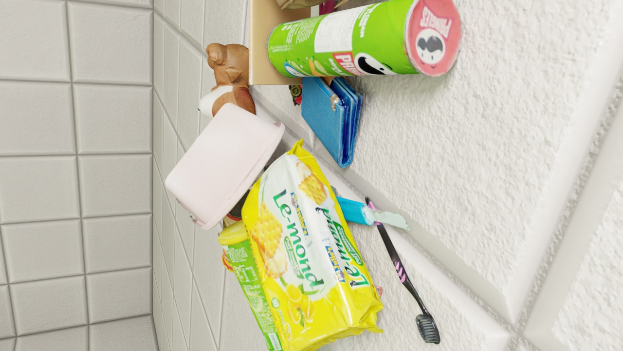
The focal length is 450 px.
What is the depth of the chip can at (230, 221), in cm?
88.1
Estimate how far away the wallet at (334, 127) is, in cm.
59.3
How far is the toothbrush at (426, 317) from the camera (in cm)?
49.4
